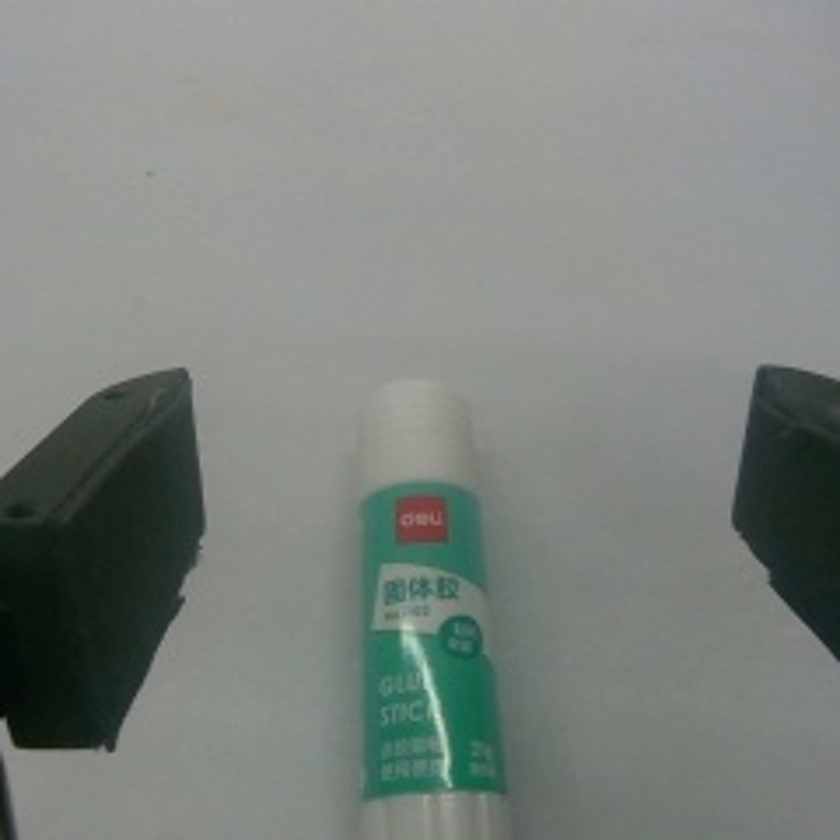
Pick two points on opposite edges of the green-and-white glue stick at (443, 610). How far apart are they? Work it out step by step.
Physical size ≈ 2.3 cm
Opposite edges: (365, 610), (488, 610)
Apparent size = 488 - 365 = 123 px
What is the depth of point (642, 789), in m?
0.145
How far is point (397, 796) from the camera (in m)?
0.122
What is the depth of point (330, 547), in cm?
17.5
